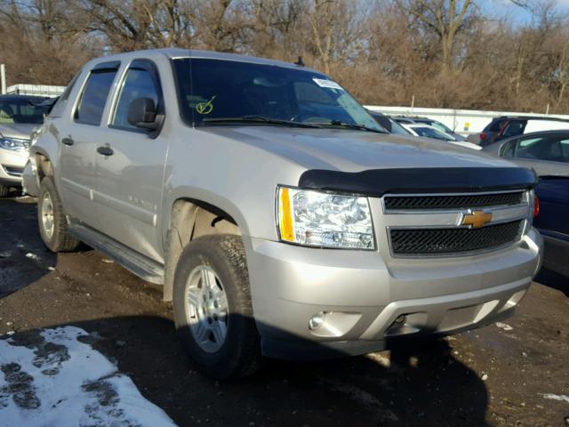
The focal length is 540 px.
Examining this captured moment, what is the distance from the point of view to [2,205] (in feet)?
27.8

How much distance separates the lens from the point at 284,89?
162 inches

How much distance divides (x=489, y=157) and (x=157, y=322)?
259 centimetres

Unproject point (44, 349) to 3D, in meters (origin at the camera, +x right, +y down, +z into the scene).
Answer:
(-1.53, 0.86, 3.43)

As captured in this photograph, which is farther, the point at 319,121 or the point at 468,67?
the point at 468,67

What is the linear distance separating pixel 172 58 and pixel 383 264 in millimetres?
2275

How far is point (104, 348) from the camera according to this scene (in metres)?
3.50

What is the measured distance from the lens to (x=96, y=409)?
275 cm

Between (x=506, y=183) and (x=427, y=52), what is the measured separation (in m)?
40.1

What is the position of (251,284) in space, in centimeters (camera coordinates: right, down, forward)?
(-17, 35, 271)

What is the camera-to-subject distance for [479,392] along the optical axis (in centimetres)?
330

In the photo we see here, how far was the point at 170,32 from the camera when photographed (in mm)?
32188

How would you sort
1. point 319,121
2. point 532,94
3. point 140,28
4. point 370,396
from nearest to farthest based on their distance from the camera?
point 370,396, point 319,121, point 140,28, point 532,94

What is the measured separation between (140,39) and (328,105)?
32.8m

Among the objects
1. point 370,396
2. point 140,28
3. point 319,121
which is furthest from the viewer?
point 140,28

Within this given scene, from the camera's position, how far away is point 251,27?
110ft

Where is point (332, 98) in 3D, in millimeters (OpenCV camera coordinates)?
(382, -924, 4340)

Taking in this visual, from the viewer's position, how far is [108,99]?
4.40 meters

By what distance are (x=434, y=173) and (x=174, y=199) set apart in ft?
5.04

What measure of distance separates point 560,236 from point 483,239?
2095 millimetres

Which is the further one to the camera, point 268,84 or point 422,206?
point 268,84

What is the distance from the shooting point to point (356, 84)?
117ft

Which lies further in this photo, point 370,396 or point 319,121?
point 319,121
